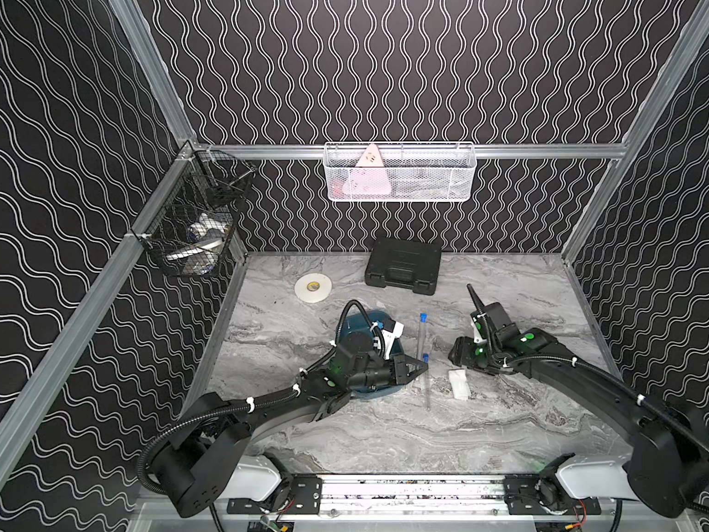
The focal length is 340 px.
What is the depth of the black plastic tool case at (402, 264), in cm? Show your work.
Physical size ≈ 23.7 cm
Opposite edges: (367, 259), (438, 270)
Apparent size = √((438 − 367)² + (270 − 259)²) = 72 px
Distance = focal length × physical size / apparent size = 340 × 23.7 / 72 = 111.9 cm
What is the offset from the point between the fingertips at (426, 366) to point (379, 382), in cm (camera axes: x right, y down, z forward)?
-10.6, 1.7, -6.9
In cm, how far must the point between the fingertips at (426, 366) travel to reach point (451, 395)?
17.4
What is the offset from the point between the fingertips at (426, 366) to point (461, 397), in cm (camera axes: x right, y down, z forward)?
10.4, 10.7, 11.8
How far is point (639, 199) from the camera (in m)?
0.92
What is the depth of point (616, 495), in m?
0.54
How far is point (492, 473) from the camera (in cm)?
79.6
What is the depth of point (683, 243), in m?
0.76
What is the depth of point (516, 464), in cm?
81.0
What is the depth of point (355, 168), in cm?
92.7
